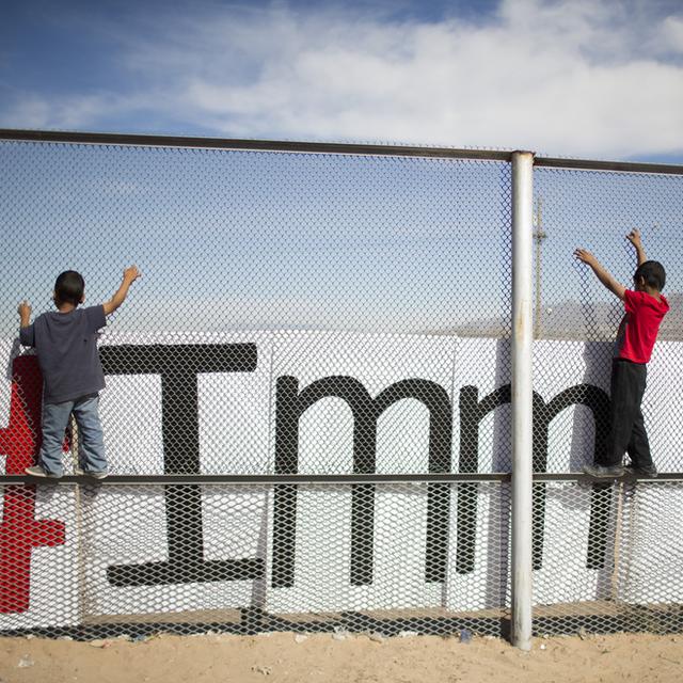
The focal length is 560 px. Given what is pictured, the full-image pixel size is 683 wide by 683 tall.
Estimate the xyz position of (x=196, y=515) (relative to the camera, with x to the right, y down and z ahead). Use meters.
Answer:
(-0.83, 1.00, 3.20)

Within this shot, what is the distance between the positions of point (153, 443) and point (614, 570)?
9.42 ft

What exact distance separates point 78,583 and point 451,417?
92.3 inches

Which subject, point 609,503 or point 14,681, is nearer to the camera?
point 14,681

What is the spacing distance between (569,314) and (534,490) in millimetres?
1071

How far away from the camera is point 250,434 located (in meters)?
3.26

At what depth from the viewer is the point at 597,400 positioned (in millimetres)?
3391

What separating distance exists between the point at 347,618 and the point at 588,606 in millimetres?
1480

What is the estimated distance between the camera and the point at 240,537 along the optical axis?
10.6 ft

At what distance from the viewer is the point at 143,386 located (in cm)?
323

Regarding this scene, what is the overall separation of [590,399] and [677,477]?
2.17ft

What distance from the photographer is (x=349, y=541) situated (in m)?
3.26

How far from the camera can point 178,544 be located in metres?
3.21

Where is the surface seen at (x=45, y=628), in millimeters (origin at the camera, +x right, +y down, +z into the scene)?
(-1667, 1613, 3133)

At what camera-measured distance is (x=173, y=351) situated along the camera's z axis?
325 centimetres

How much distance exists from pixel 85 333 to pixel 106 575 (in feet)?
4.57

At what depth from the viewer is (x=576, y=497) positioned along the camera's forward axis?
3352 mm

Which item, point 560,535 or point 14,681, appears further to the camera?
point 560,535

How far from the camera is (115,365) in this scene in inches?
126

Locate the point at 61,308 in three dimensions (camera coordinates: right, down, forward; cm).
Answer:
(-152, -18, 301)
